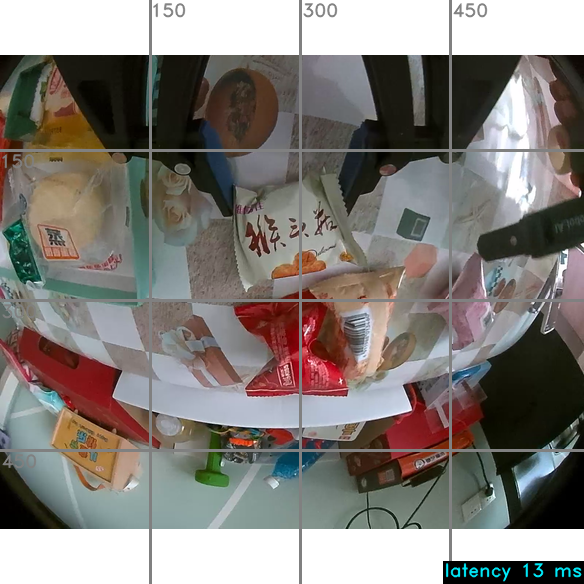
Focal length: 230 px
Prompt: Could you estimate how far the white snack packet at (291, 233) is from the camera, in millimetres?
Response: 114

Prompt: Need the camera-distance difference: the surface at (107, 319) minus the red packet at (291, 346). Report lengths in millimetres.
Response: 35

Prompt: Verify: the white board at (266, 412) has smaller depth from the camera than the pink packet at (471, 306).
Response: no

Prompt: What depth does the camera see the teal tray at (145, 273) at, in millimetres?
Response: 125

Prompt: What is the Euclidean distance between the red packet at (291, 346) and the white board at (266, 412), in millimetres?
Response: 157

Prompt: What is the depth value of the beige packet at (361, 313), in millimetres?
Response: 128

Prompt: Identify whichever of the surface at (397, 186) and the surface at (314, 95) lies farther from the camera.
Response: surface at (397, 186)

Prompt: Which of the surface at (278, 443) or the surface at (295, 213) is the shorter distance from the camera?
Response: surface at (295, 213)

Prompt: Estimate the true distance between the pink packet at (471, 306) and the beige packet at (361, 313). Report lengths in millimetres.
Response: 108

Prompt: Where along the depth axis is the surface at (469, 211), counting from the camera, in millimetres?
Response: 130

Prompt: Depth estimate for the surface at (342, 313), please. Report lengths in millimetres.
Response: 130

